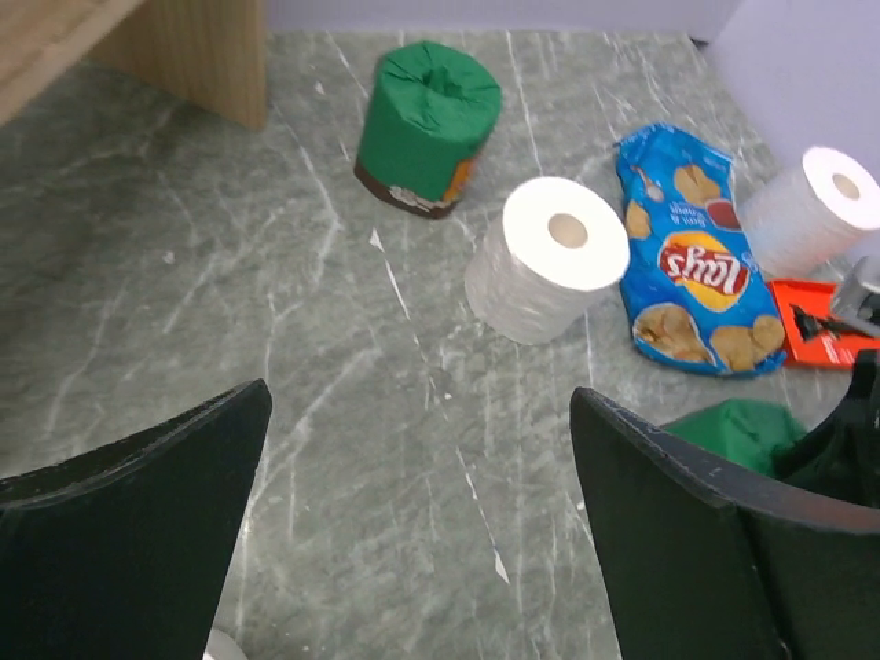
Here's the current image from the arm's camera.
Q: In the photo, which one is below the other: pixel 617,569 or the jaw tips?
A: pixel 617,569
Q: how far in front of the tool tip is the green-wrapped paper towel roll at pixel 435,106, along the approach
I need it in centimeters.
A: 34.8 centimetres
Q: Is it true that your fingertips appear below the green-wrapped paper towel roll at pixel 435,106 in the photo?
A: yes
